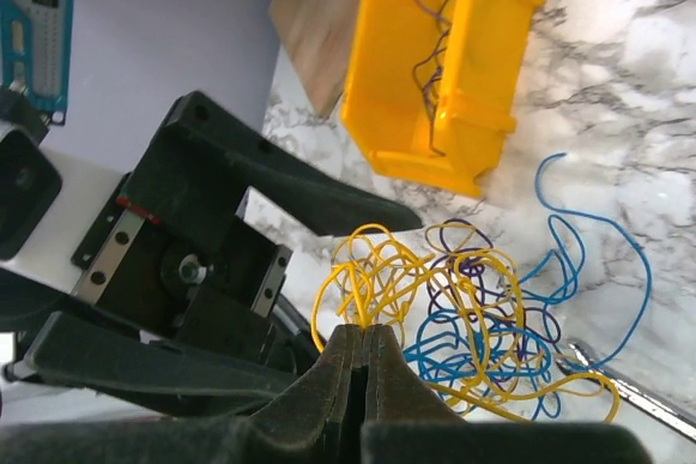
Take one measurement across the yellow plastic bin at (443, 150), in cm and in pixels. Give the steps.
Actual size ≈ 13.1 cm
Edges: (352, 52), (514, 90)
Size in pixels = √((514 − 352)² + (90 − 52)²) = 166 px
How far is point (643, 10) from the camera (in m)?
0.281
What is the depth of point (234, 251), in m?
0.252
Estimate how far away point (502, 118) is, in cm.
33.6
